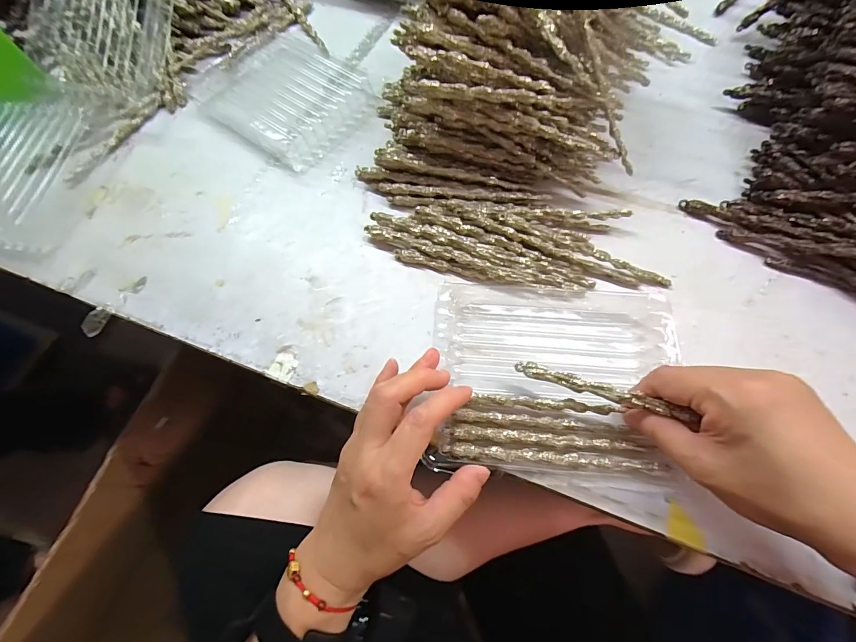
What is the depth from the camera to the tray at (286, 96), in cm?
43.2
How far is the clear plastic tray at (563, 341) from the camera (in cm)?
29.4
